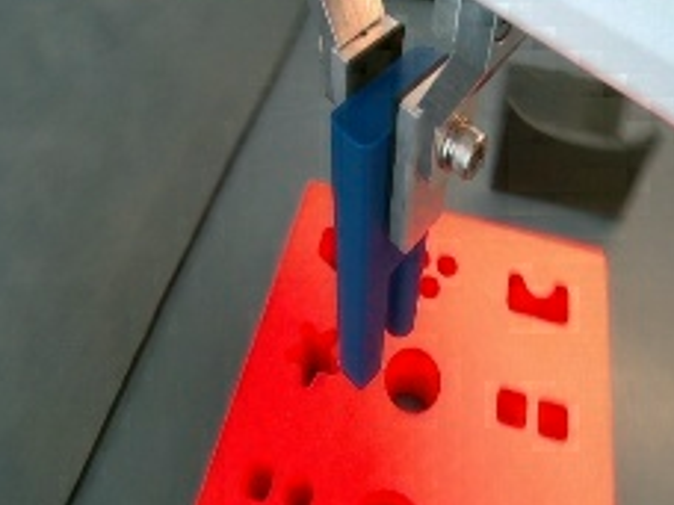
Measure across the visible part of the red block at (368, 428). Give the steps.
Real size ≈ 22.7 cm
Edges: (235, 398), (613, 483)
Size in the image = √((613 − 235)² + (483 − 398)²) = 387 px
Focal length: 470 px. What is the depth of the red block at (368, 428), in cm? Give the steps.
Depth = focal length × real size / size in the image = 470 × 22.7 / 387 = 27.6 cm
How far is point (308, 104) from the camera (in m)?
0.49
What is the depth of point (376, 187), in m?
0.13
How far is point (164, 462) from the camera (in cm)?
32.5
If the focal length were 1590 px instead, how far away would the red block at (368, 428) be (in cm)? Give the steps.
Depth = focal length × real size / size in the image = 1590 × 22.7 / 387 = 93.3 cm
